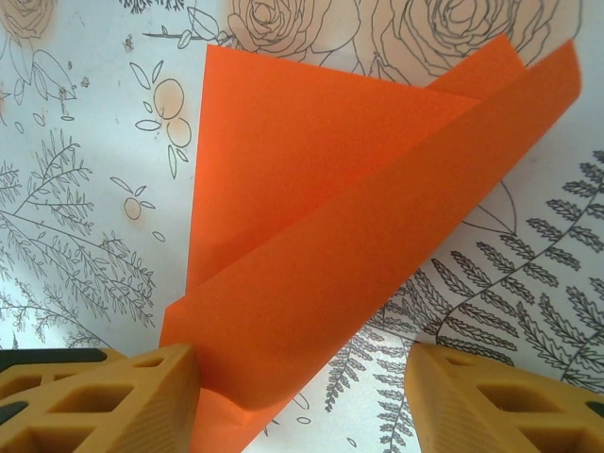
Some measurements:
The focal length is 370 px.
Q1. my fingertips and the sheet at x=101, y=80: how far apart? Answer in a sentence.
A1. The separation between the fingertips and the sheet measures 11.0 cm.

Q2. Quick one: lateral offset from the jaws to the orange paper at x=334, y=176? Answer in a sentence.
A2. Taken left-right from the claw, the orange paper is located 0.7 cm right.

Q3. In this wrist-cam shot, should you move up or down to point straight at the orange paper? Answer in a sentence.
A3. To be aimed dead at the orange paper, I should move in my camera view up.

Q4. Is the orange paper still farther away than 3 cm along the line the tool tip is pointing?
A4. no

